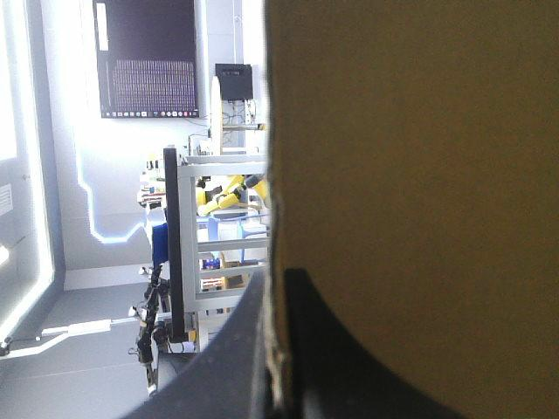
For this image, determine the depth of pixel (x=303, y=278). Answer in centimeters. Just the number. 10.8
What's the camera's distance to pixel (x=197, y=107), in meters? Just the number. 4.768
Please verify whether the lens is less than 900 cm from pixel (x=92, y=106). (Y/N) Y
